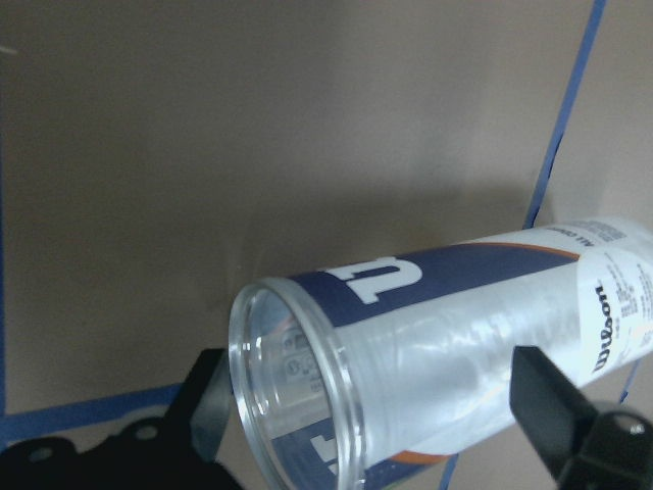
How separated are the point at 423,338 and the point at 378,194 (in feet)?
0.251

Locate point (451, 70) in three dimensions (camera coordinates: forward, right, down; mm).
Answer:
(195, 48, -71)

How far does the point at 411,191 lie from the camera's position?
0.678 feet

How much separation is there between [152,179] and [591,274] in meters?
0.161

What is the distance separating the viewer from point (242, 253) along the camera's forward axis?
0.172 metres

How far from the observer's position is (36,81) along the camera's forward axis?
0.122 metres

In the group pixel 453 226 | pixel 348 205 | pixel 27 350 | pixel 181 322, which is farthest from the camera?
pixel 453 226

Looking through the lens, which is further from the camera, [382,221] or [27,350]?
[382,221]

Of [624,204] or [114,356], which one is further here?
[624,204]

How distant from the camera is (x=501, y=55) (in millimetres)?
208

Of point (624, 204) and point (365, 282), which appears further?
point (624, 204)

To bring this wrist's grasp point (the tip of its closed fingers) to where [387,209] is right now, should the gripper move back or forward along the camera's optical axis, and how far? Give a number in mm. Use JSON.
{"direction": "forward", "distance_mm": 44}

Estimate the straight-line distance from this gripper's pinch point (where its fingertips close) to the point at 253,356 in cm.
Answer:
4.0

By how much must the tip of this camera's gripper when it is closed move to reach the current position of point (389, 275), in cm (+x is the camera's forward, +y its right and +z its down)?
(-0.9, 0.6, -2.9)

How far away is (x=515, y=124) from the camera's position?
22.8cm

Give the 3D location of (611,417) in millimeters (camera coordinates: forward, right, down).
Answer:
(106, 62, 39)

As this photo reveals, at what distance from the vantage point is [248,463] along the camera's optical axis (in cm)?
21.3

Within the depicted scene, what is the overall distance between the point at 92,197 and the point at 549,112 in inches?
8.32

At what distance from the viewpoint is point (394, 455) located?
0.133 m

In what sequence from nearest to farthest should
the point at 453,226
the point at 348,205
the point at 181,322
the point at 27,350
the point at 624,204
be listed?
the point at 27,350 < the point at 181,322 < the point at 348,205 < the point at 453,226 < the point at 624,204

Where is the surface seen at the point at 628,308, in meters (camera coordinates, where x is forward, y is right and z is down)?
(0.186, 0.115, 0.026)

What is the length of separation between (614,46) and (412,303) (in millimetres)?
203

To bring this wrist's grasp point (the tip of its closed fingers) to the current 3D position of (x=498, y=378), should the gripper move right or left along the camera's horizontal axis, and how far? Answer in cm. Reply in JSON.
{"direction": "right", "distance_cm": 4.0}

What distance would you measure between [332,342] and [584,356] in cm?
10.6

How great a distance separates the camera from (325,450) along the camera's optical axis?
15.1 centimetres

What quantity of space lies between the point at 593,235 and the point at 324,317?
136 mm

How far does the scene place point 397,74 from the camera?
7.14 inches
